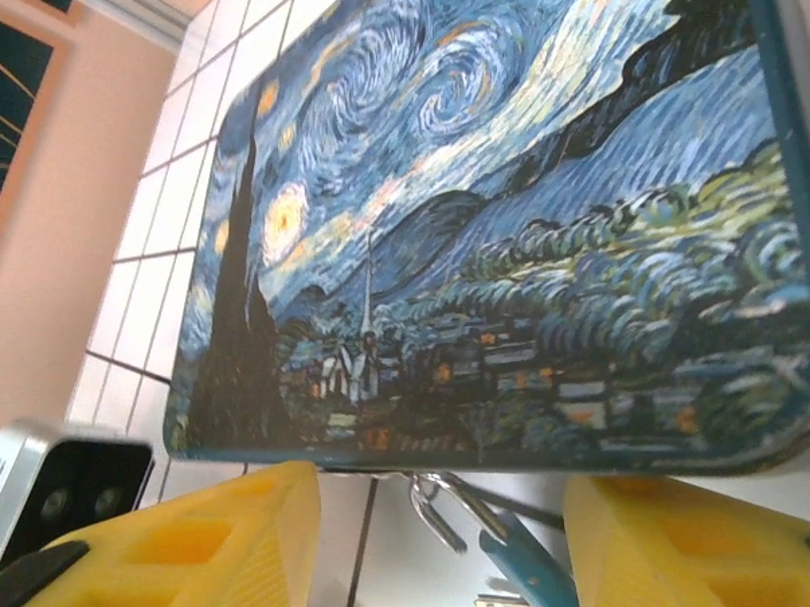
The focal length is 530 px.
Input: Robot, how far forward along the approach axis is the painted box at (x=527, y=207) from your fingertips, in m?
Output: 0.011
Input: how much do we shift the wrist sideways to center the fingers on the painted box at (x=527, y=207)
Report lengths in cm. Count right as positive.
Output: +1.3
